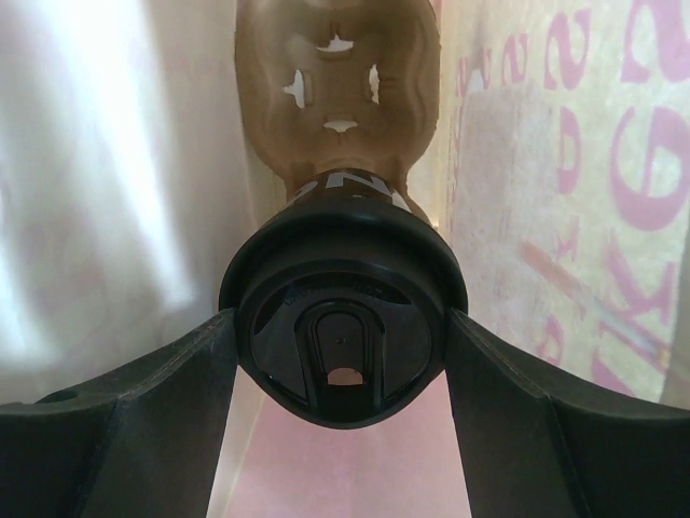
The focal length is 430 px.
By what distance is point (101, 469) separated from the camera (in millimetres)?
64

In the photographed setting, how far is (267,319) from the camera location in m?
0.136

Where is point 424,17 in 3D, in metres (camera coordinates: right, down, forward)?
(0.035, -0.110, 0.188)

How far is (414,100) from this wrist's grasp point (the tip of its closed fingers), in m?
0.123

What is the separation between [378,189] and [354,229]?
0.169ft

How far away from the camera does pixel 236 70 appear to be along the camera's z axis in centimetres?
20.2

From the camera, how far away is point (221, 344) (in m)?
0.123

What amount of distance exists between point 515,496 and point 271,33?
7.81 inches

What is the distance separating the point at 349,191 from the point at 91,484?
0.127 m

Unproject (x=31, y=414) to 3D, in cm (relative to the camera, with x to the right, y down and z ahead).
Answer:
(-3.8, 1.8, 5.0)

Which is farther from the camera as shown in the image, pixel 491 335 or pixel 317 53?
pixel 317 53

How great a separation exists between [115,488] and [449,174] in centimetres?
24.2

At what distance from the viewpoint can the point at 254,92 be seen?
208 mm

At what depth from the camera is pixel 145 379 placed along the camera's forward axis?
8.4cm

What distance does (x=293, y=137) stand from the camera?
0.223 metres

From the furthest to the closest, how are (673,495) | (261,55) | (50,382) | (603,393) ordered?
(261,55) > (50,382) > (603,393) > (673,495)

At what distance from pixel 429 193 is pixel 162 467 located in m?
0.230

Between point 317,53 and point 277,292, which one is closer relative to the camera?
point 277,292

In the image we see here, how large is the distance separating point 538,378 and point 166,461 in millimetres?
78

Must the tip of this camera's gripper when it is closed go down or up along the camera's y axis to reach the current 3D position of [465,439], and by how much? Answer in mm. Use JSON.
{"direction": "down", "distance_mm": 31}

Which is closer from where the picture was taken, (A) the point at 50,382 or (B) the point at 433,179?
(A) the point at 50,382

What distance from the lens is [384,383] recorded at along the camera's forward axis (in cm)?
14.6

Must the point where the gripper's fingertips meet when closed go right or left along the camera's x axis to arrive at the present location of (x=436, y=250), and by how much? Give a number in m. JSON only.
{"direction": "right", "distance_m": 0.031}

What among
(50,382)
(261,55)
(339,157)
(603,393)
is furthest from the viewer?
(339,157)

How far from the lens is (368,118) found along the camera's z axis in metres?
0.218

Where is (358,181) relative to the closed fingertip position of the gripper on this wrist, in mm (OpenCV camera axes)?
(7, -54, 33)

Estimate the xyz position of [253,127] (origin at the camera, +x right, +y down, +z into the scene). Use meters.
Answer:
(-0.047, -0.070, 0.217)
